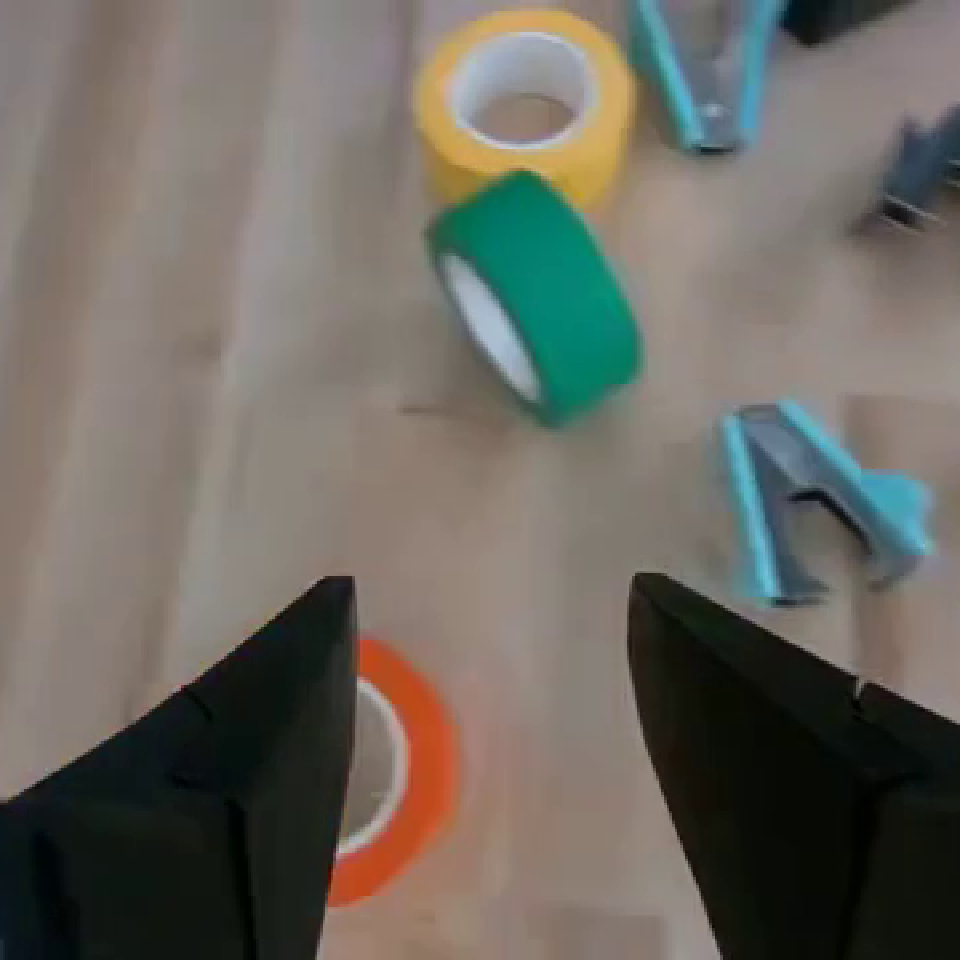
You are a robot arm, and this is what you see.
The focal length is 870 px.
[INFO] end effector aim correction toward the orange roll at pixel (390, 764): left: 0.02 m, then down: 0.08 m
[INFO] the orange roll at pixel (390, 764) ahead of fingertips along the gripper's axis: 0.08 m
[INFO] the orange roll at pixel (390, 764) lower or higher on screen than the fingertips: lower
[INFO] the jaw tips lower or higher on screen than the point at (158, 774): higher
